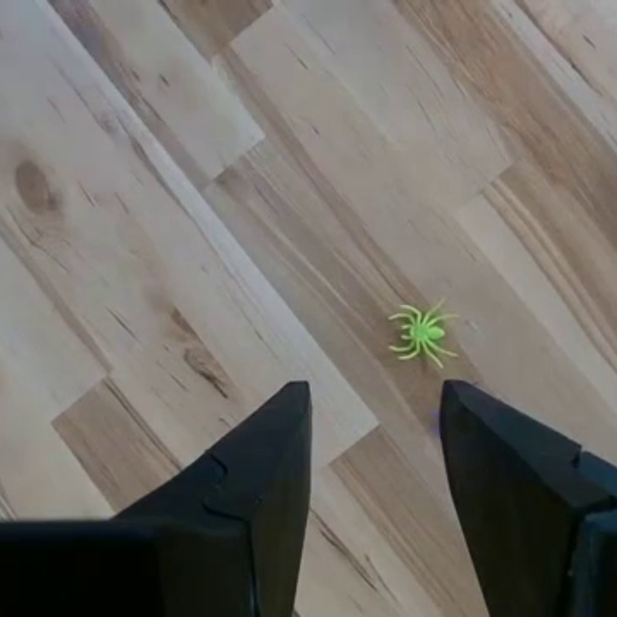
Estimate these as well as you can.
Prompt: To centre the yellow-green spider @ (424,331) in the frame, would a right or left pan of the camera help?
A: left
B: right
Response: B

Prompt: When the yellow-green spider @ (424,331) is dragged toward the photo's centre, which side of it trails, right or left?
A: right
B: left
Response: A

